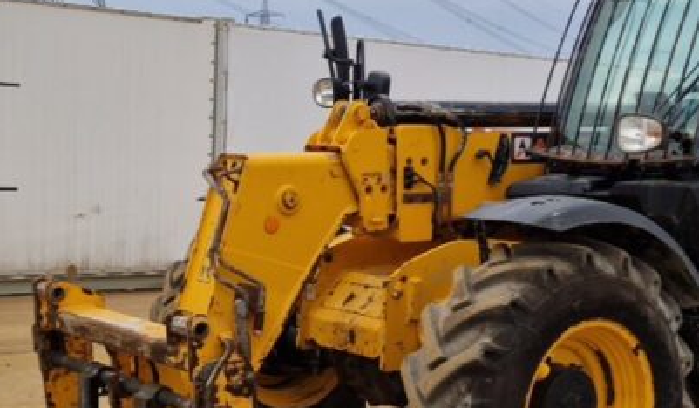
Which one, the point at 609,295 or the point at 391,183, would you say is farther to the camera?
the point at 391,183

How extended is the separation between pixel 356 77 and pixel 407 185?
0.65m

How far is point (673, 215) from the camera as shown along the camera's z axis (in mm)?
4835

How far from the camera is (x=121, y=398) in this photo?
179 inches

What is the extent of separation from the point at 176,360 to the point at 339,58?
1902mm

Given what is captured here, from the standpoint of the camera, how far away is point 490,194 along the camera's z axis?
5434 millimetres

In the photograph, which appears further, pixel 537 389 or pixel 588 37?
pixel 588 37

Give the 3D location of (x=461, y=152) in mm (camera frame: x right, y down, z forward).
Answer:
(504, -232, 5327)

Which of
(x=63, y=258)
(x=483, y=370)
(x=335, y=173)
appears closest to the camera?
(x=483, y=370)

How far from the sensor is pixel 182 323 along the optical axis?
13.1ft

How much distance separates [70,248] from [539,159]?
27.4 ft

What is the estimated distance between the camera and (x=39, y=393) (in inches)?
305

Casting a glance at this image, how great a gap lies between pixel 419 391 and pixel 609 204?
1.10 meters

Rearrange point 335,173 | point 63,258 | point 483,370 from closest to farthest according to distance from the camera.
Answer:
point 483,370
point 335,173
point 63,258

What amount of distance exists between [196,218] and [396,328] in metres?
9.15

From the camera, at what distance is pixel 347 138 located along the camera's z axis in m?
5.11

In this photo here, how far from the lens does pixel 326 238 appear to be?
4978mm

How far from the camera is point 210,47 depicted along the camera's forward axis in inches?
535

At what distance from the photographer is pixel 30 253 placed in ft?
41.4

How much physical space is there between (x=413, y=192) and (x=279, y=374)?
1.18 metres

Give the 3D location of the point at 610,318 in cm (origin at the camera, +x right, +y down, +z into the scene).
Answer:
(95, 42, 429)

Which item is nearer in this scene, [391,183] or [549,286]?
[549,286]

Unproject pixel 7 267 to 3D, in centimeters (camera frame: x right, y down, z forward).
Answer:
(-355, 66, 1251)
